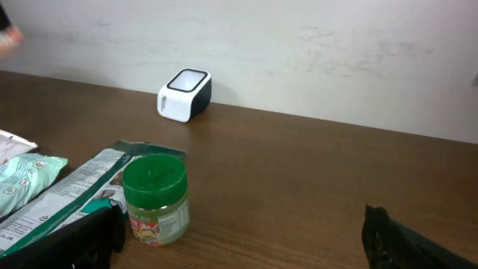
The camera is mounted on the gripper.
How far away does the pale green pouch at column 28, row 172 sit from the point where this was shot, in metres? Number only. 0.307
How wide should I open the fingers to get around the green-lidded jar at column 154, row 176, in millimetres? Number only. 61
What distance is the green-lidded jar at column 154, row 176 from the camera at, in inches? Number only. 9.9
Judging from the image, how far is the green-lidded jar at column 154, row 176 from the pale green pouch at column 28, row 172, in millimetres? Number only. 190
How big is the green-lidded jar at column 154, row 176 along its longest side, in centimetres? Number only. 9.8
